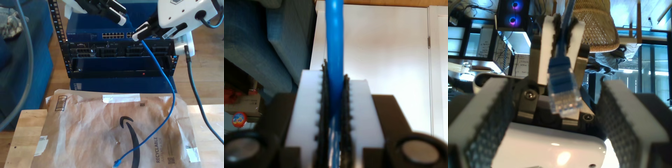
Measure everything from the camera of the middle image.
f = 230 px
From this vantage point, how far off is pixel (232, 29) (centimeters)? ~94.6cm
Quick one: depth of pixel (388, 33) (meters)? ~1.893m
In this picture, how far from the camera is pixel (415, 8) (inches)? ~77.0in
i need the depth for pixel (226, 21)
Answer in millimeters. ~951mm
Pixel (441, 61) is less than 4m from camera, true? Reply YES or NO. YES
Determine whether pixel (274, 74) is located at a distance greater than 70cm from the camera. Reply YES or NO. YES
